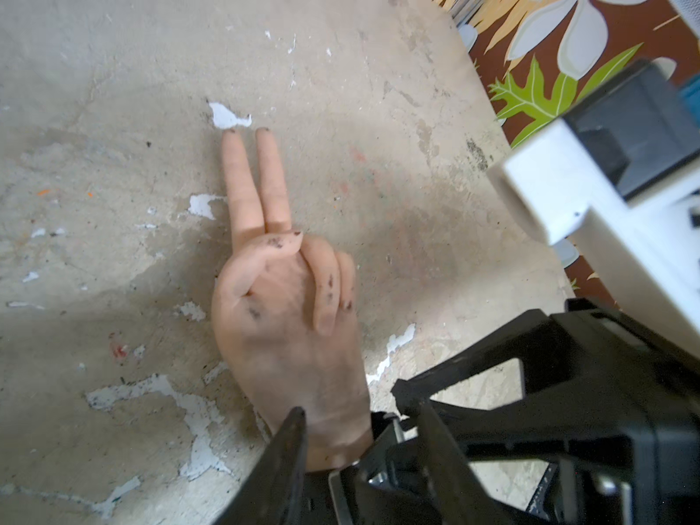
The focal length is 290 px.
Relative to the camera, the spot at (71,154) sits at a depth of 16.4 cm.
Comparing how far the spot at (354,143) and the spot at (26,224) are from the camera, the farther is the spot at (354,143).
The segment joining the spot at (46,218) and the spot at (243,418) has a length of 13.6 cm.
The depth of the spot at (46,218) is 15.0 cm.
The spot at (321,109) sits 28.6 cm from the camera.
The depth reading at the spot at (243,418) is 17.1 cm.
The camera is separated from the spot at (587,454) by 7.9 cm.
